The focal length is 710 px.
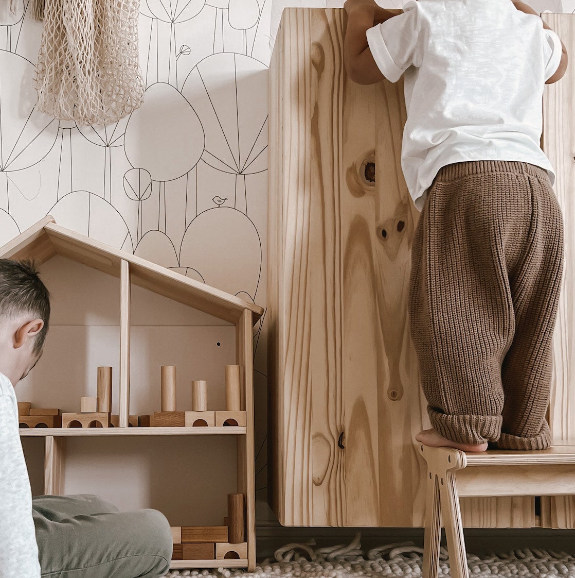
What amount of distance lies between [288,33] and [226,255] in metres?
0.49

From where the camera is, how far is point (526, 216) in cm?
106

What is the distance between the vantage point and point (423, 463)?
3.99 feet

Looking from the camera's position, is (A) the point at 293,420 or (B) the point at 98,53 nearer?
(A) the point at 293,420

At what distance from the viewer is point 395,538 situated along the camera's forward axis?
1465 mm

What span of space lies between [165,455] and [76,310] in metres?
0.36

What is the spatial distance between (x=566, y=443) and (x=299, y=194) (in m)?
0.61

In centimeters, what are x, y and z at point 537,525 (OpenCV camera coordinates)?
(44, 41, 123)

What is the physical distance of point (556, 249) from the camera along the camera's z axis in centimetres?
108

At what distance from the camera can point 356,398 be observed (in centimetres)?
122

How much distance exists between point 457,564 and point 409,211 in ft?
1.93

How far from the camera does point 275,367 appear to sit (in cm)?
136

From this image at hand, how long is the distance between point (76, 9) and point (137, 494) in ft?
3.27

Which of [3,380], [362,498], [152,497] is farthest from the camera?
[152,497]

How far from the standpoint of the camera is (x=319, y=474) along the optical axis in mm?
1202

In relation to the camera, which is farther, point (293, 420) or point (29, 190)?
point (29, 190)

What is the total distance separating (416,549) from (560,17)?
3.36ft

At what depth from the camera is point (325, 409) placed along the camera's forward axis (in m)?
1.21

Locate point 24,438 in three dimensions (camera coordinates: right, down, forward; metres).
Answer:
(-0.54, 0.31, 1.45)

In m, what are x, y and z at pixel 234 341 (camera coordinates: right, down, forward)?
(-0.11, 0.11, 1.52)

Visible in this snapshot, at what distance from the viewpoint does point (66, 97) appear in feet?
5.00

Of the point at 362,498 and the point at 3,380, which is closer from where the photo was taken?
the point at 3,380

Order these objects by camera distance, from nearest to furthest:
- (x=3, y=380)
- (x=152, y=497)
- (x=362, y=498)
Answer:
(x=3, y=380)
(x=362, y=498)
(x=152, y=497)
